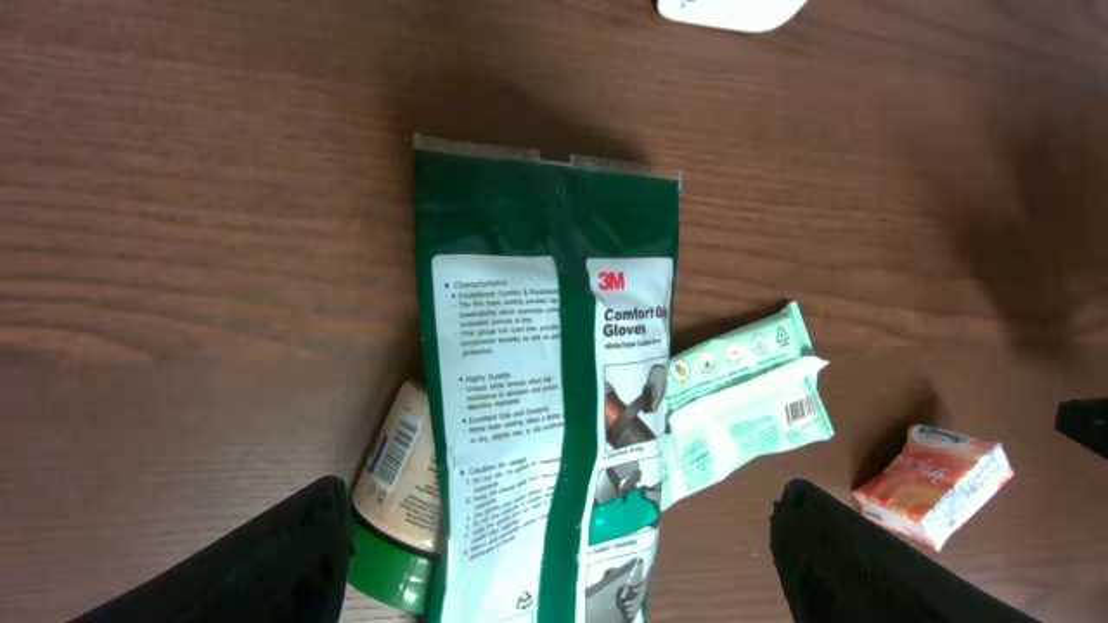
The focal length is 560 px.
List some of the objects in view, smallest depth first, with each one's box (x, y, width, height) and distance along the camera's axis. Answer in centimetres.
- green glove package: [414, 138, 266, 485]; 23.1 cm
- white and green packet: [661, 303, 173, 208]; 31.4 cm
- red and white packet: [854, 426, 159, 124]; 32.3 cm

